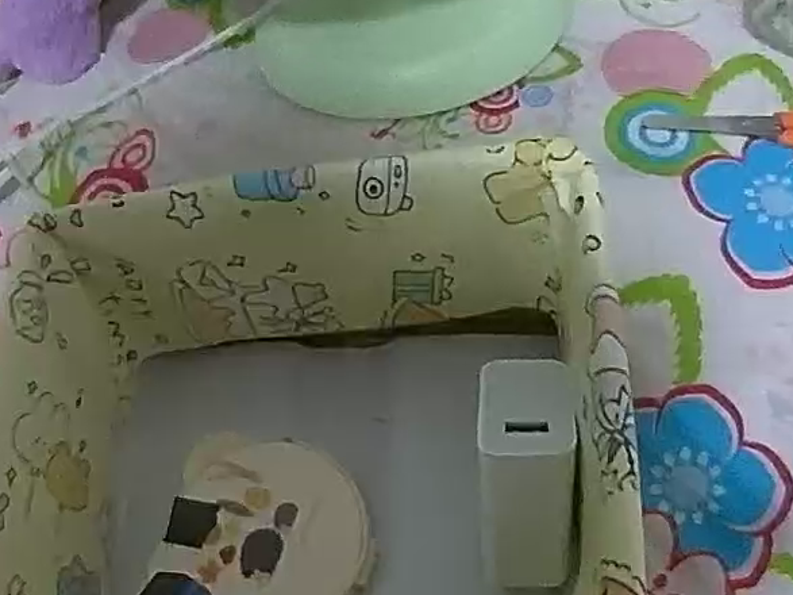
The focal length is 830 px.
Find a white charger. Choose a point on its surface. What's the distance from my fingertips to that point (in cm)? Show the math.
Where the fingertips would meet: at (519, 589), depth ≈ 12.9 cm
White charger: at (530, 402), depth ≈ 24.7 cm
Forward = object depth − fingertip depth = 24.7 − 12.9 = 11.8 cm
Right of the fingertips ≈ 0.4 cm
Down from the fingertips ≈ -2.4 cm
Distance = √(forward² + right² + down²) = √(11.8² + 0.4² + (-2.4)²) = 12.0 cm
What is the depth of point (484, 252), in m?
0.279
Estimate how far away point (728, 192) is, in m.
0.364
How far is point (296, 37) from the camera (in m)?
0.411
